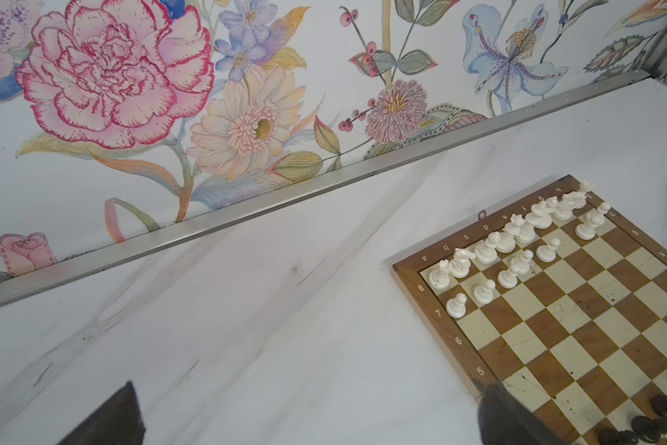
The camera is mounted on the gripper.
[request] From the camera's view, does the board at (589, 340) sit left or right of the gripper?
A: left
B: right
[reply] B
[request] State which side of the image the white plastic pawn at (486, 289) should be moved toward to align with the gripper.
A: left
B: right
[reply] A
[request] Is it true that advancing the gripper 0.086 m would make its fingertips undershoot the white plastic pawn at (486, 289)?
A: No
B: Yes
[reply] B
